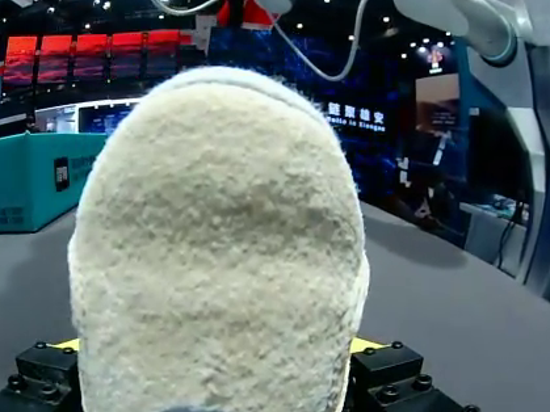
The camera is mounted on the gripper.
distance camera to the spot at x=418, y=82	308.7 centimetres
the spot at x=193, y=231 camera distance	5.0 centimetres
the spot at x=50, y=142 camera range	31.1 centimetres
